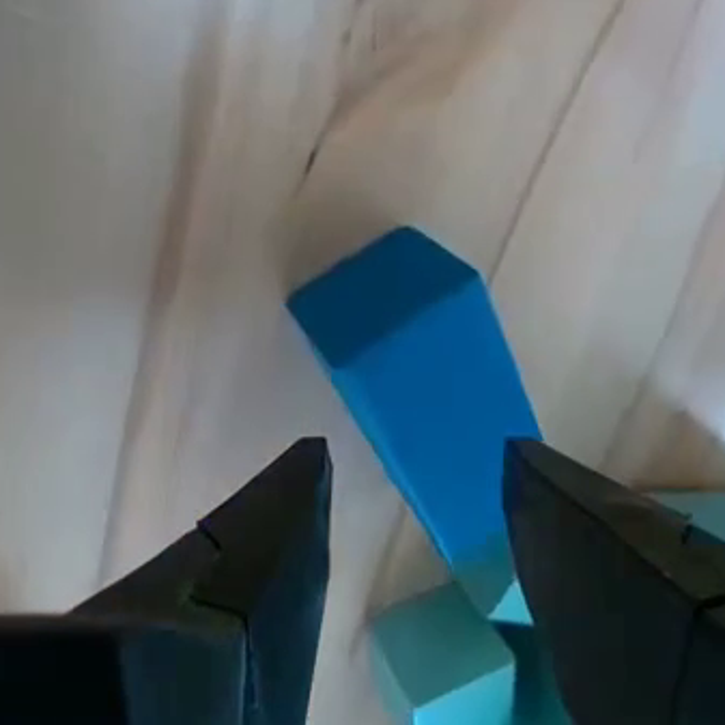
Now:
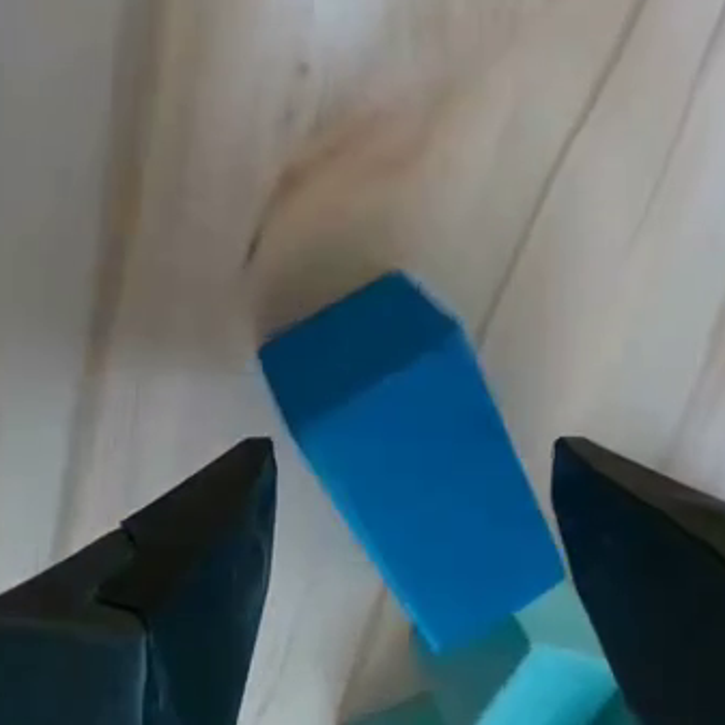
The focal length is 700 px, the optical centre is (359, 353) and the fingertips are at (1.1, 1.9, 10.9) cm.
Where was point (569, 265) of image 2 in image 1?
[575, 193]
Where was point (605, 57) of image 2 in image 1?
out of view
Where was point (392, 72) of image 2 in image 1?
out of view
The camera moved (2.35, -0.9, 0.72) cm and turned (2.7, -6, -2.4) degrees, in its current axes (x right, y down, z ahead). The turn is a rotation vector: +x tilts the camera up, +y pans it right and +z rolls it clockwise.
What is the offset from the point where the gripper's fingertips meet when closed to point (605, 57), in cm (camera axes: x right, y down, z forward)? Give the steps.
In image 1: out of view, so can't triangulate
Depth by eye ≈ 12.5 cm
Right of the camera = (x - centre x) * depth / focal length = (605 - 359) * 12.5 / 700 = 4.4 cm
Down from the camera = (y - centre y) * depth / focal length = (57 - 353) * 12.5 / 700 = -5.3 cm
Offset = (right, down, depth) - fingertips = (4.4, -5.3, 12.5) - (1.1, 1.9, 10.9) = (3.3, -7.2, 1.6) cm
Is that point where the fingertips would close? no
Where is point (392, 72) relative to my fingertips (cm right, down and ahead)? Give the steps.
In image 1: out of view, so can't triangulate
Depth by eye ≈ 11.5 cm
Right of the camera = (x - centre x) * depth / focal length = (392 - 359) * 11.5 / 700 = 0.5 cm
Down from the camera = (y - centre y) * depth / focal length = (72 - 353) * 11.5 / 700 = -4.6 cm
Offset = (right, down, depth) - fingertips = (0.5, -4.6, 11.5) - (1.1, 1.9, 10.9) = (-0.6, -6.5, 0.6) cm
Is that point where the fingertips would close? no
